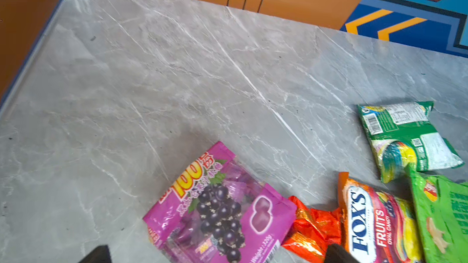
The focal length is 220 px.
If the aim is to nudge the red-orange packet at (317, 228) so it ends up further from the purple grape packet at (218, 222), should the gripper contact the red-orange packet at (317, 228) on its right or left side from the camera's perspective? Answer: left
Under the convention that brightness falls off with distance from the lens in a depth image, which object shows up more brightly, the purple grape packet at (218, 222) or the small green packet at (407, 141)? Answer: the purple grape packet
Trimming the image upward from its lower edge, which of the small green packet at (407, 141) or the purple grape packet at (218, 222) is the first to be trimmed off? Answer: the purple grape packet
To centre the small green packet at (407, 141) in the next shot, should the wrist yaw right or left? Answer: right
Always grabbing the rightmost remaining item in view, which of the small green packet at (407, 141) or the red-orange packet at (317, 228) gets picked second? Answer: the red-orange packet
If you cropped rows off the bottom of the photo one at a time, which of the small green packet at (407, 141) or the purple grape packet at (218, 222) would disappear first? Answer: the purple grape packet
